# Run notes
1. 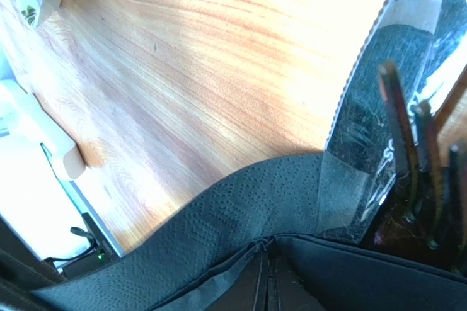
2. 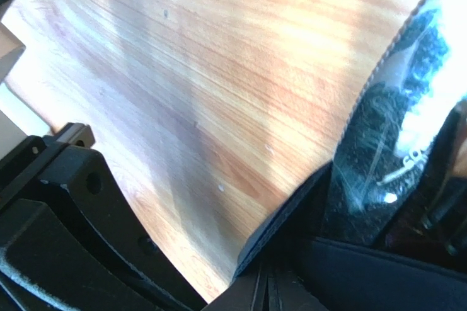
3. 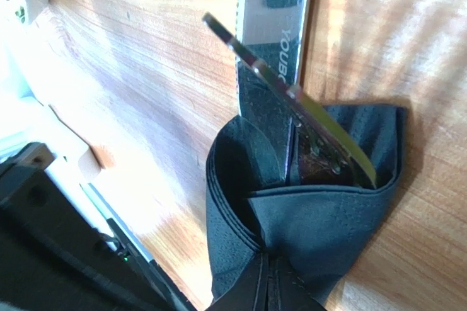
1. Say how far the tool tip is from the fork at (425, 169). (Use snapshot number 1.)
8.1 centimeters
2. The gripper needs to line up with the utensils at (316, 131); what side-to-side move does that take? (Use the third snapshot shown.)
right: 1.1 centimeters
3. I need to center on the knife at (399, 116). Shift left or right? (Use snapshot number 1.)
right
